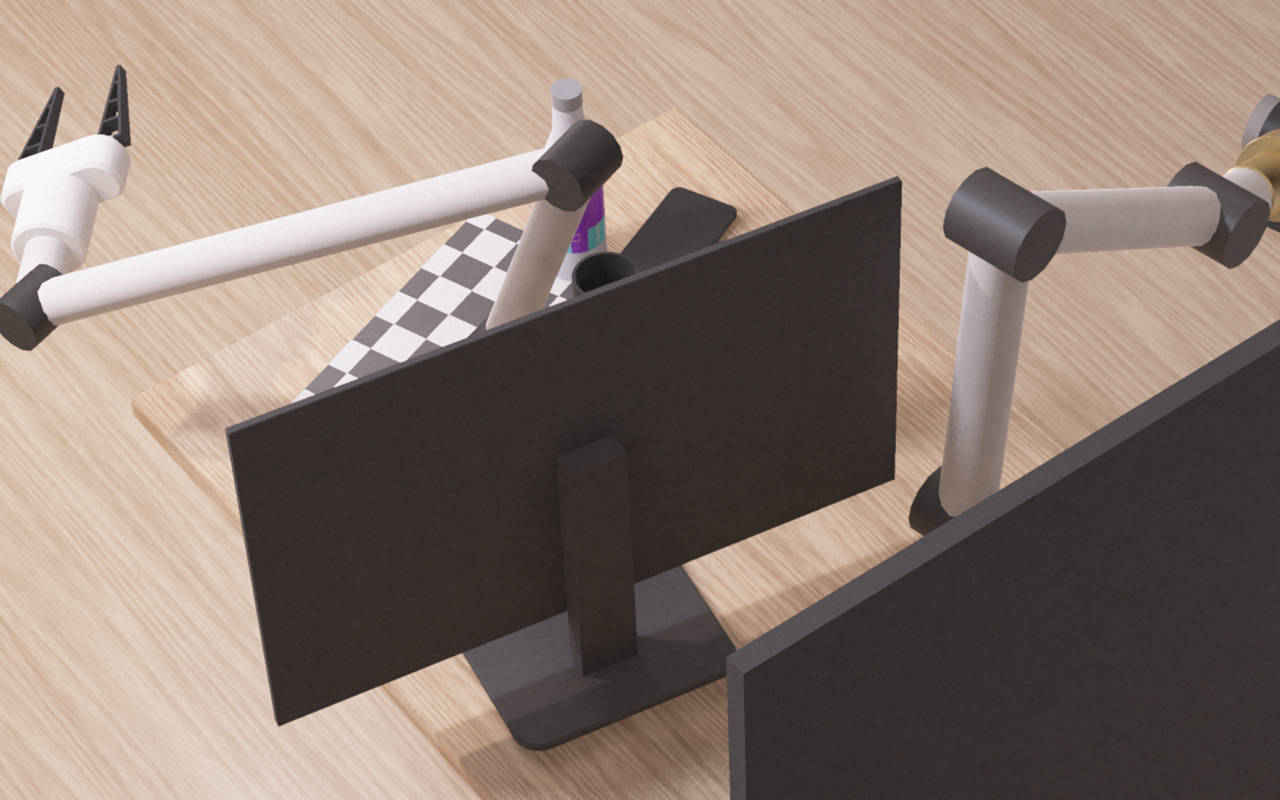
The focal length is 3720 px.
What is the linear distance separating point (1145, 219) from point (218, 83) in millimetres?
1995

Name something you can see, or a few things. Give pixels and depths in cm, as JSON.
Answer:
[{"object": "monitor", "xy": [575, 477], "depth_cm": 314.3}]

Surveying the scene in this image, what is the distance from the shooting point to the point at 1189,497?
289.1 centimetres

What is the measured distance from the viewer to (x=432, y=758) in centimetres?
415.1

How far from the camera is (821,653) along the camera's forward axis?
2.685 meters

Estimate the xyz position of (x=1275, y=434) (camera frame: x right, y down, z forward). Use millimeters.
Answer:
(499, 27, 2918)

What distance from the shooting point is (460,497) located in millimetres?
3133

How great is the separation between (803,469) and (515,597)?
28.6cm

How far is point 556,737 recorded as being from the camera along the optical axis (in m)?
3.290

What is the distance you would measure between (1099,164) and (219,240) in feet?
5.636

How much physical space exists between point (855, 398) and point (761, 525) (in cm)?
15.3

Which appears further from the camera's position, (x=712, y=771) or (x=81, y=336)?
(x=81, y=336)

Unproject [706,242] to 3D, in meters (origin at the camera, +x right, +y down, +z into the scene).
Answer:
(0.066, -0.157, 3.706)

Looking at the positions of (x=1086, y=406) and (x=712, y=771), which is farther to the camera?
(x=1086, y=406)

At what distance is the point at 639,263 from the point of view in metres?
3.689

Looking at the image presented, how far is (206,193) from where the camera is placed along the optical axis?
4.785 metres

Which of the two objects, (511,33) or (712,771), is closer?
(712,771)

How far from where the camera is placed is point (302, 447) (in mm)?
3001
